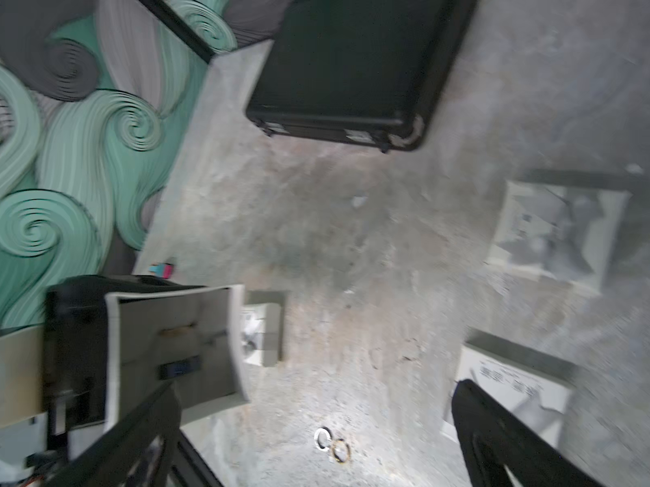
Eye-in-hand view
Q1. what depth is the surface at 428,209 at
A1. 31.6 cm.

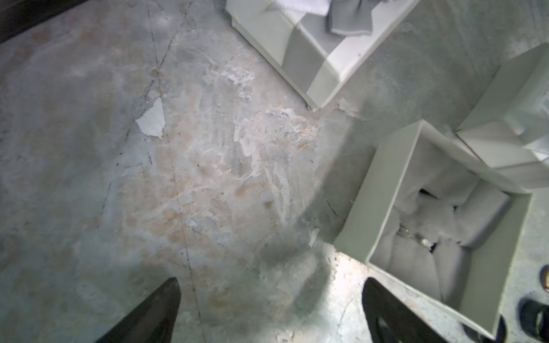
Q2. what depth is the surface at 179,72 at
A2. 11.4 cm.

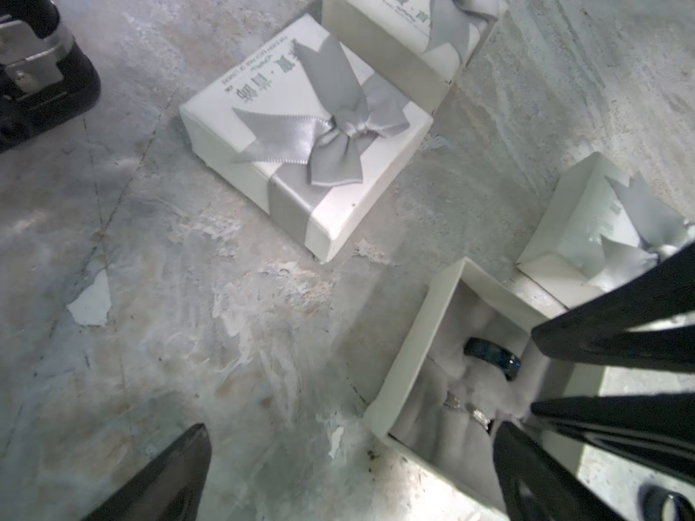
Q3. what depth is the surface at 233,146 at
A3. 10.7 cm.

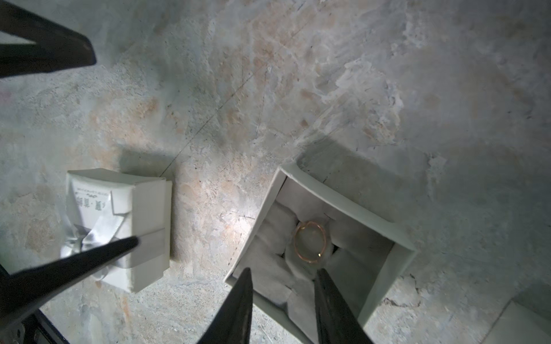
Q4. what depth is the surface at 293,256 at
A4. 11.3 cm.

